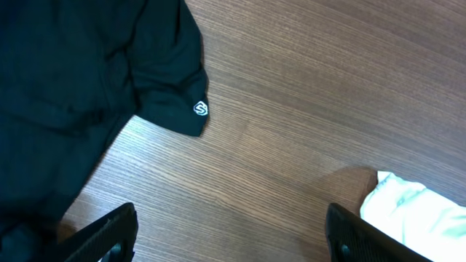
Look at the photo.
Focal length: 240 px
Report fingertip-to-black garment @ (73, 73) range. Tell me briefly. It measures 236 millimeters.
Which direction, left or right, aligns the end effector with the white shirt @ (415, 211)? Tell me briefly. right
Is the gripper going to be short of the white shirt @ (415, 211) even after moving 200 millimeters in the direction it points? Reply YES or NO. NO.
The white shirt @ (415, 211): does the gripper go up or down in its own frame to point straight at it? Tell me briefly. Go down.
